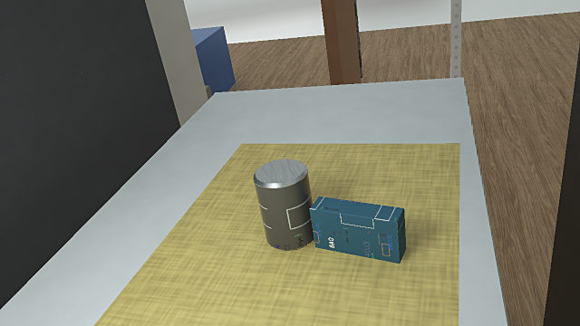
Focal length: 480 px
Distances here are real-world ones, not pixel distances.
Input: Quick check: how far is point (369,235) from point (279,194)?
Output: approximately 126 millimeters
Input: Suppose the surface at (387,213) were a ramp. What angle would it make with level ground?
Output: approximately 0 degrees
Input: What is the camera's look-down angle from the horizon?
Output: approximately 28 degrees
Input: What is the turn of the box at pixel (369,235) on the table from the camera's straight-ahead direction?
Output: approximately 58 degrees
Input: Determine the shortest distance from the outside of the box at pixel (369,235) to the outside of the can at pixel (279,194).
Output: approximately 7 millimeters
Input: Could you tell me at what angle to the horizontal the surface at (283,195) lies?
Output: approximately 90 degrees
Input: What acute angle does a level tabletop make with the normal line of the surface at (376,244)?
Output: approximately 0 degrees
